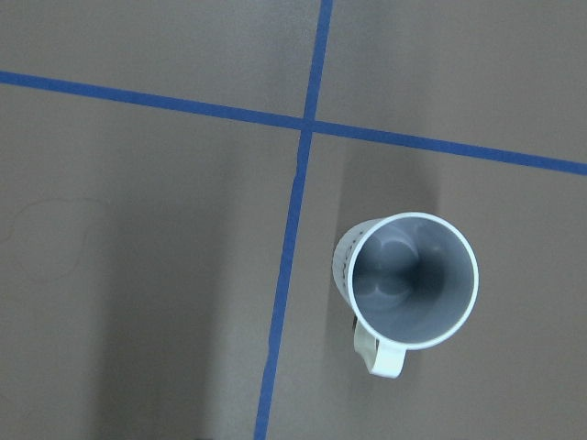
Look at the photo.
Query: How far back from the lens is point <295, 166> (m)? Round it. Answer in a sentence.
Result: In this image, the depth of point <295, 166> is roughly 0.35 m.
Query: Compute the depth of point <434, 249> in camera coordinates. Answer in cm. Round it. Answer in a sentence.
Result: The camera sees point <434, 249> at a depth of 31 cm.
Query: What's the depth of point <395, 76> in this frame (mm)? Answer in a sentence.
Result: In this image, the depth of point <395, 76> is roughly 359 mm.
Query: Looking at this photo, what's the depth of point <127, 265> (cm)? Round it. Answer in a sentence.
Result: The distance from the camera to point <127, 265> is 35 cm.
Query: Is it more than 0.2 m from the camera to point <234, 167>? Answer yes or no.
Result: yes
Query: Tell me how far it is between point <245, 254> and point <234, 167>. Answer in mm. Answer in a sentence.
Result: As the crow flies, point <245, 254> to point <234, 167> is 73 mm.
